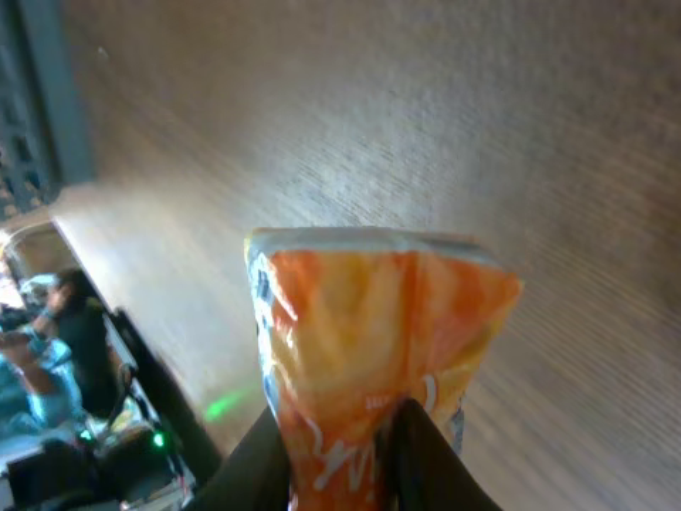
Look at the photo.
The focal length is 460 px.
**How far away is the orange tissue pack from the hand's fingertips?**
3.1 cm.

